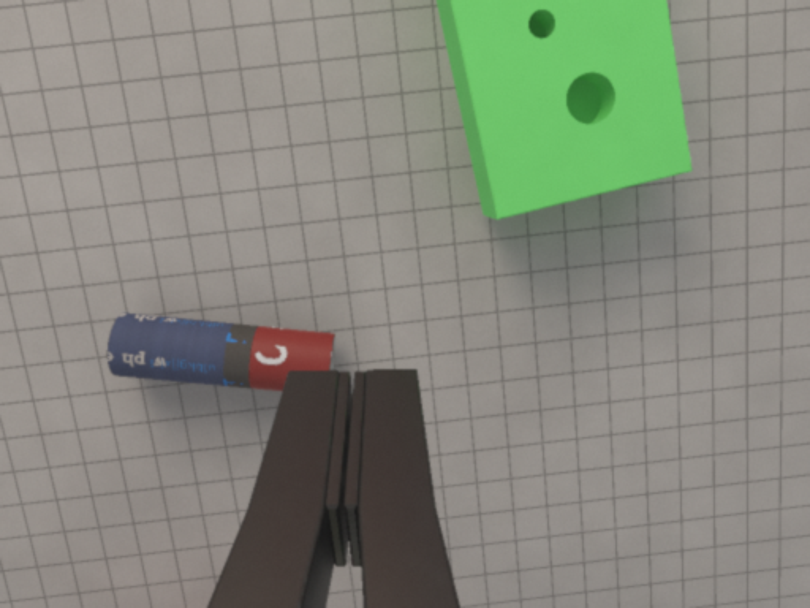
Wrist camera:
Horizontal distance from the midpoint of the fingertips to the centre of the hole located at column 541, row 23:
0.099 metres
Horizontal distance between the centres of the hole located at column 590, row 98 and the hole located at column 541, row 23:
0.025 metres
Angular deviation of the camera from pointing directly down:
11°
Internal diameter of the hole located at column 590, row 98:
0.014 metres
